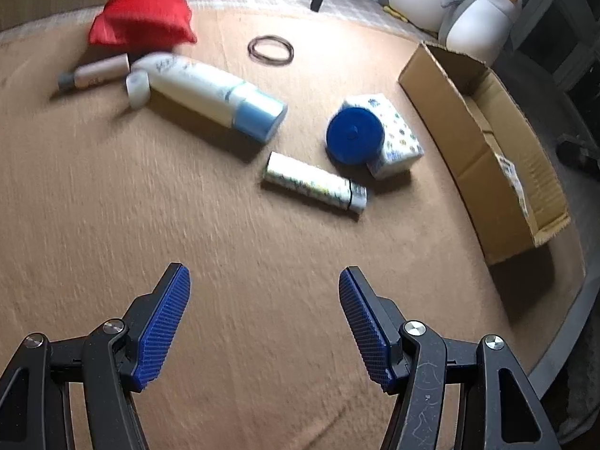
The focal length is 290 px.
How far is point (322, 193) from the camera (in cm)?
21.2
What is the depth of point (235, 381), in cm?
14.8
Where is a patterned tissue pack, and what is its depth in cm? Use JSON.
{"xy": [393, 132], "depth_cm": 23.4}
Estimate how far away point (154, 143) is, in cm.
21.4
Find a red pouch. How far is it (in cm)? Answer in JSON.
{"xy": [142, 20], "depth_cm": 22.1}
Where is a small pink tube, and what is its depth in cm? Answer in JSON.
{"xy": [95, 73], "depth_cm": 21.9}
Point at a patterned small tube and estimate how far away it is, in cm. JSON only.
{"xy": [312, 183], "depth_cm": 21.2}
